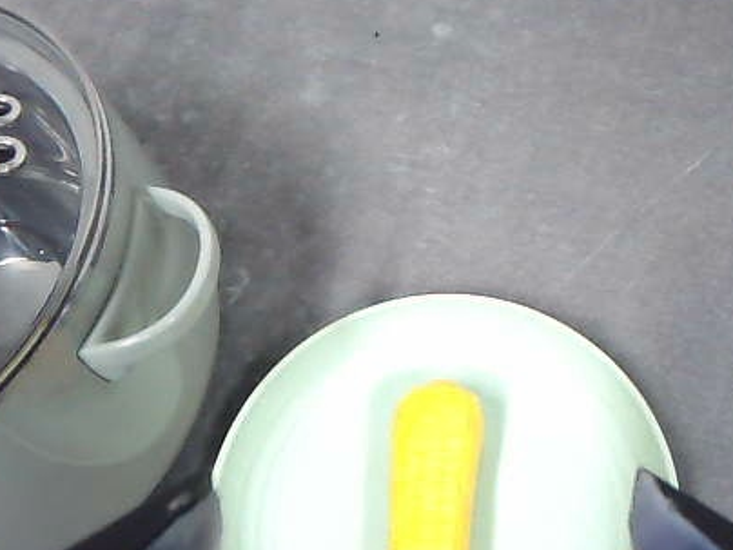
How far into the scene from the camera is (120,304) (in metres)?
0.306

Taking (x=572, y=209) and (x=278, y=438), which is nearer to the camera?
(x=278, y=438)

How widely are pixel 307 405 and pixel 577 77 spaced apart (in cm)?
25.0

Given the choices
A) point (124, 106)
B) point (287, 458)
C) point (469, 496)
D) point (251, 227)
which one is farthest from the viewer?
point (124, 106)

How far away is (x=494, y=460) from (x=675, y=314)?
11.7cm

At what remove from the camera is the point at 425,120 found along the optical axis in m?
0.483

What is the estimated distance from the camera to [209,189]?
1.585 feet

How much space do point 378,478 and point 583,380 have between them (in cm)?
10.4

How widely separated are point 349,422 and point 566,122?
0.213 m

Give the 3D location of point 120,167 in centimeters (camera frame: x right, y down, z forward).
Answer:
(-9.2, -4.0, 32.0)

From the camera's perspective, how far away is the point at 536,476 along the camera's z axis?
1.176 feet

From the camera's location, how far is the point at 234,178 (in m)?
0.484

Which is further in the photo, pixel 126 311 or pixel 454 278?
pixel 454 278

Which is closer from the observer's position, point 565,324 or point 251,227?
point 565,324

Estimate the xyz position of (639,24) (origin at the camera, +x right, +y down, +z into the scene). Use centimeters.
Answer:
(16.3, -14.9, 49.1)

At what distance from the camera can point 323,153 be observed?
483 mm

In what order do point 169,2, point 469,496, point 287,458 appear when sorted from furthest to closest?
point 169,2
point 287,458
point 469,496

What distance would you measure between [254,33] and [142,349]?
1.009ft

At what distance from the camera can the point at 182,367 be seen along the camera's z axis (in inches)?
13.80

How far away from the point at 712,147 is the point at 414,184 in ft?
0.533

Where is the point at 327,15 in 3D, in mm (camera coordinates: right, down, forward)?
(-24, -165, 541)

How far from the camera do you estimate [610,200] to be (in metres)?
0.432

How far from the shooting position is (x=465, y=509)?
328mm
